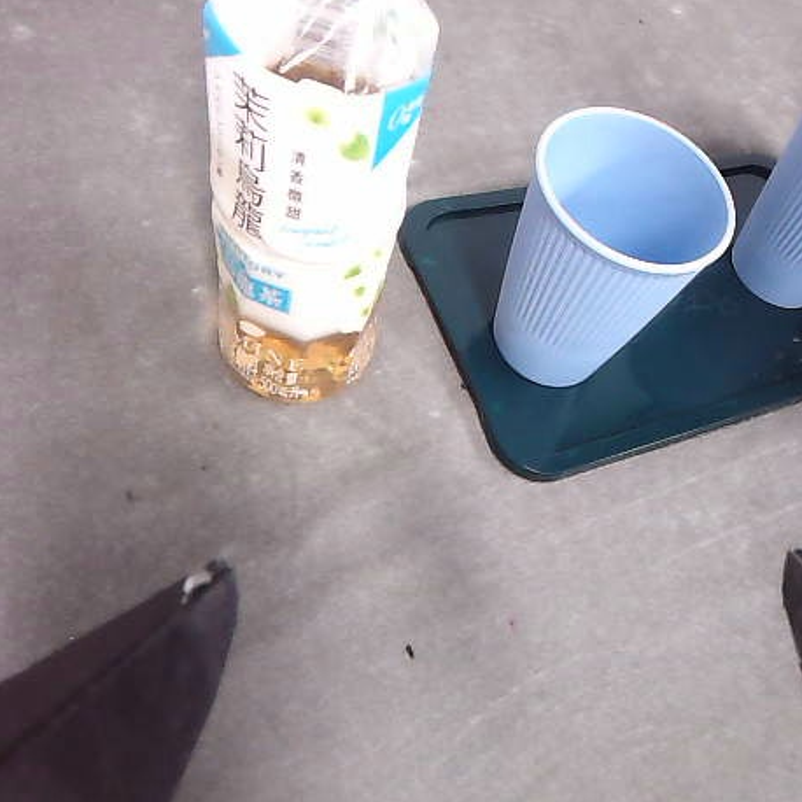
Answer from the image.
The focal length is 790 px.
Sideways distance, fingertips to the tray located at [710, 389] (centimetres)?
right: 10.1
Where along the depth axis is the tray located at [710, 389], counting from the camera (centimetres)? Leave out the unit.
41.0
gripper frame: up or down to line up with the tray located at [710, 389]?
down
